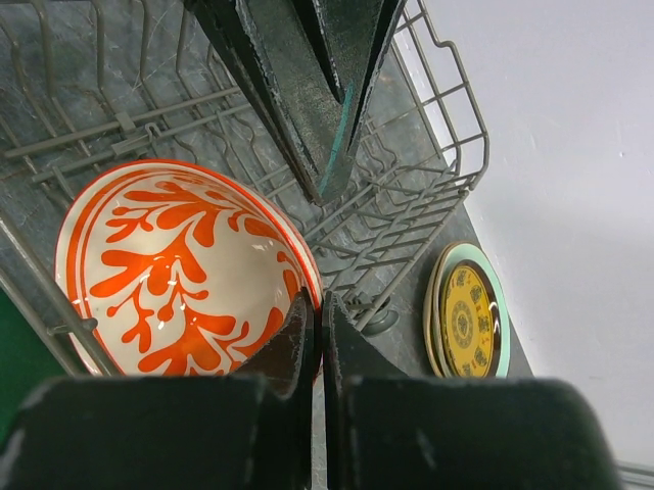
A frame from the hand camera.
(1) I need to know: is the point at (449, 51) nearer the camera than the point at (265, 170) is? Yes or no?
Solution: No
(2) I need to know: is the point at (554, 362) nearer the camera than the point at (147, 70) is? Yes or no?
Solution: No
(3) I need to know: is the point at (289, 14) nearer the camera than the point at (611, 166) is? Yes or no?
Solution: Yes
